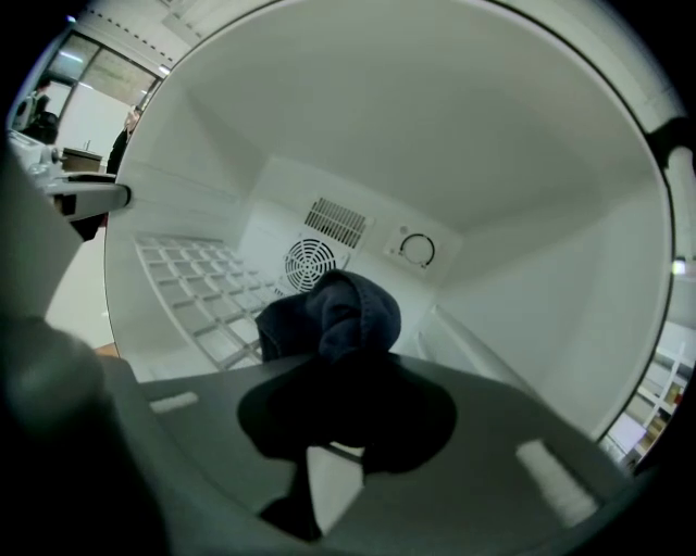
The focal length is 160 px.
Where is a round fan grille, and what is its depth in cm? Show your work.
Position in the image: (310, 261)
Opposite edges: (287, 278), (327, 245)
Span in pixels = sqrt((327 - 287)^2 + (278 - 245)^2) = 52 px
Actual span: about 7.9 cm
Depth = focal length * actual span / span in pixels = 160 * 7.9 / 52 = 24.3 cm
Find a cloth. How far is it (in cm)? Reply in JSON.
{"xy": [339, 313], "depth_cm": 10.0}
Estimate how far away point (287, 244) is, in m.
0.237
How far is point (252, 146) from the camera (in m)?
0.216
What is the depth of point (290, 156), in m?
0.215
